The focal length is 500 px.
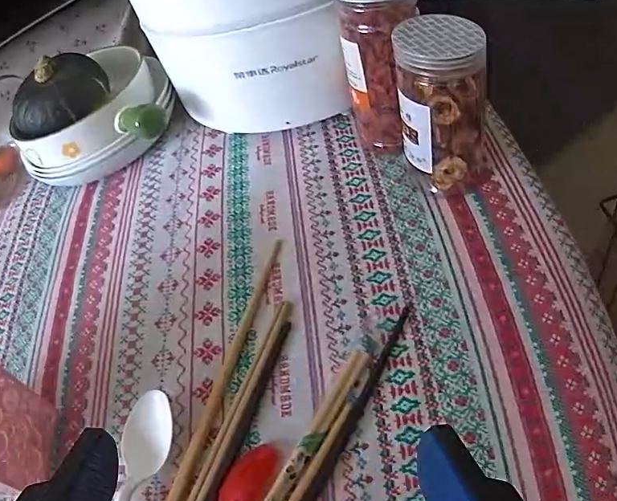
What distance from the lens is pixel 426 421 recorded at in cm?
25.0

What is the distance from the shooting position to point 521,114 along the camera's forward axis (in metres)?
0.631

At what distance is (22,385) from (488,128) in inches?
15.48

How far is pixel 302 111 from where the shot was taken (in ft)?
1.301

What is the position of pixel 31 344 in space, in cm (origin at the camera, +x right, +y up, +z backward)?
(-21.4, -6.9, -33.6)

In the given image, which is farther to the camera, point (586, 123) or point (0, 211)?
point (586, 123)

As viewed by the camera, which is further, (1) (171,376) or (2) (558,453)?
(1) (171,376)

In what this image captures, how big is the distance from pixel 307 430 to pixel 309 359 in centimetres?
4.8

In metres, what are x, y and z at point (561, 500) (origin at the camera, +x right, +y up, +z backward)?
(0.130, -0.120, -0.201)

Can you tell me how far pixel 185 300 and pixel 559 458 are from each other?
257 millimetres

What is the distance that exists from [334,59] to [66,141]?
23.5 centimetres

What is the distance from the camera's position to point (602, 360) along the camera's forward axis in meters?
0.244

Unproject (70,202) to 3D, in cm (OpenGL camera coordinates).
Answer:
(-22.6, 5.0, -43.4)

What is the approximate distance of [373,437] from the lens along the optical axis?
25.0cm

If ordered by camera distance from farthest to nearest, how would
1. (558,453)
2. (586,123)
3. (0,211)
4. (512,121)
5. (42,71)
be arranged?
(586,123) > (512,121) > (0,211) > (42,71) > (558,453)

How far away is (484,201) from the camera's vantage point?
0.340 meters

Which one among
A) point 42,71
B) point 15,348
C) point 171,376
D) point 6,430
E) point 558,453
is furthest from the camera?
point 42,71

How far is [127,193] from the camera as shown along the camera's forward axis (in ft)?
1.383

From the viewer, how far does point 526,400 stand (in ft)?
0.795

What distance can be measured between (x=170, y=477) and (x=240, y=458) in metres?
0.045

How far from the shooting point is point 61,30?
0.556 m

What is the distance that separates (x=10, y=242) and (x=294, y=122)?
0.291 m

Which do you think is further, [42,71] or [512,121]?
[512,121]
